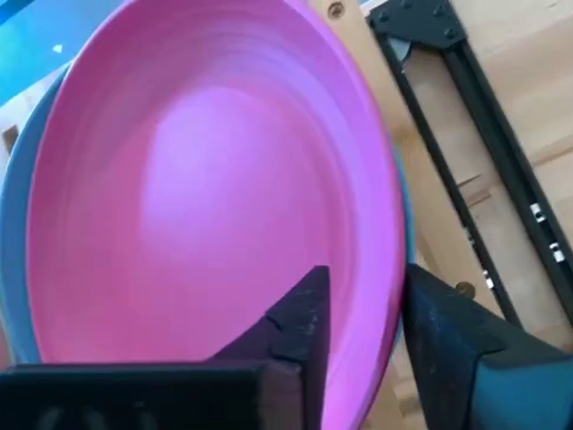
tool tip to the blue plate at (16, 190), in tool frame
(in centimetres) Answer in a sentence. The fingertips will meet the blue plate at (16, 190) after a gripper-frame move of 15.0 cm left, 0.7 cm up and 6.7 cm forward.
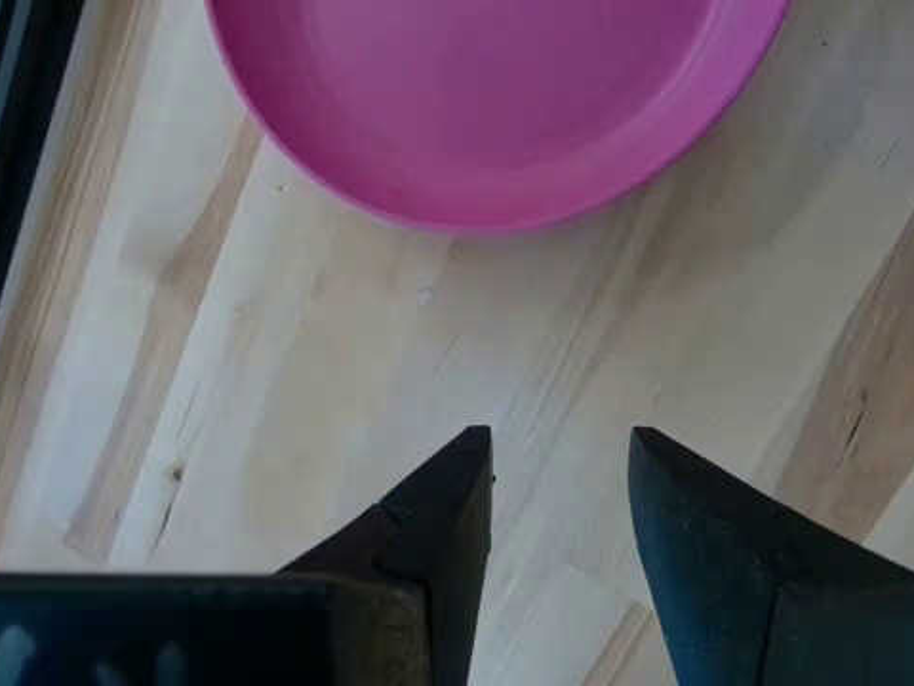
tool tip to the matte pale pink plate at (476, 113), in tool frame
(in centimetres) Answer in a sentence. The fingertips will meet the matte pale pink plate after a gripper-frame move of 2.3 cm left, 5.9 cm up and 13.6 cm forward.
